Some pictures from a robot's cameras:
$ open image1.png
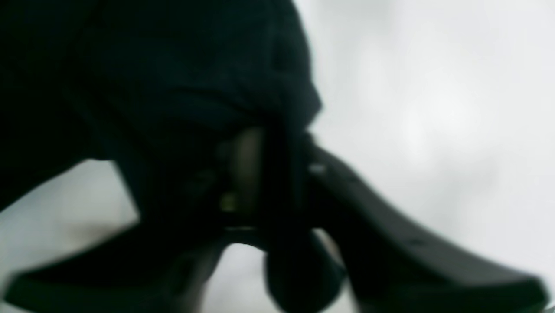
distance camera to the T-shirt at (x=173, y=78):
14.2 cm
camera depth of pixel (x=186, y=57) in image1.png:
14.3 cm
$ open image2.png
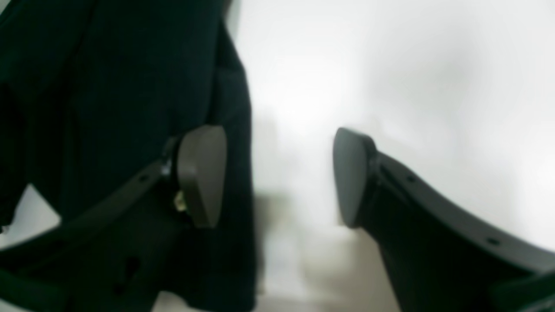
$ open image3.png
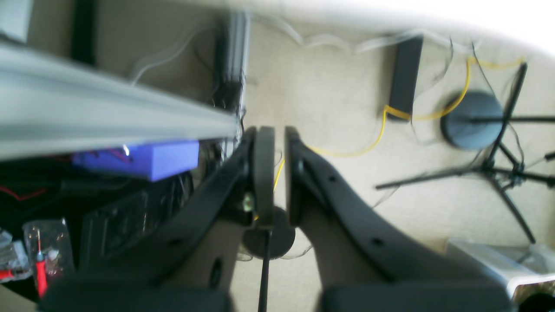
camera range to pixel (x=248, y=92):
87.6 cm
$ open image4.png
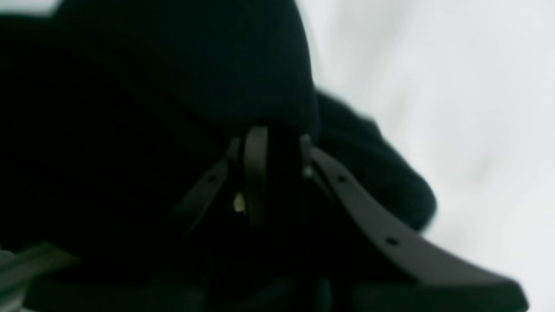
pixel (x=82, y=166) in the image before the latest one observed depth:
26.6 cm
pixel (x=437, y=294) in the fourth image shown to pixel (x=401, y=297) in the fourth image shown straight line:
0.6 cm
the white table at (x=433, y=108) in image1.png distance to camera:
13.8 cm
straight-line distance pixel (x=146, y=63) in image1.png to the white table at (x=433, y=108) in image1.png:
17.4 cm
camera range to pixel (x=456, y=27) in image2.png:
13.3 cm
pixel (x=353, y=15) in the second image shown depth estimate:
14.2 cm
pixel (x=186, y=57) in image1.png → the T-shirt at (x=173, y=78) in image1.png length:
1.5 cm
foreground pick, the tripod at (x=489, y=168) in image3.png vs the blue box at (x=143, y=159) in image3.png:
the blue box
